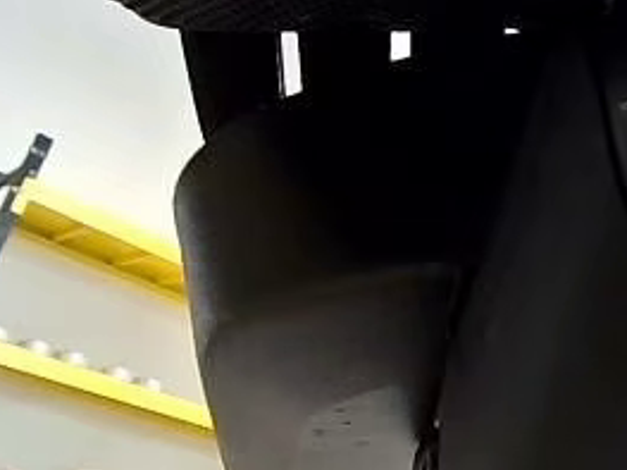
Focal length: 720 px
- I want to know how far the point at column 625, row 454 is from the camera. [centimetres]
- 7.3 centimetres
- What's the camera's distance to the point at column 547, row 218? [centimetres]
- 6.7 centimetres
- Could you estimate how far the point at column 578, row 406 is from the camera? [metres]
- 0.072 metres
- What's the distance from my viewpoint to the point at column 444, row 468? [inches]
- 3.7 inches
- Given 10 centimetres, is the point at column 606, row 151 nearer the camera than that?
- yes
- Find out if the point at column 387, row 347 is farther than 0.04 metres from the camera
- yes
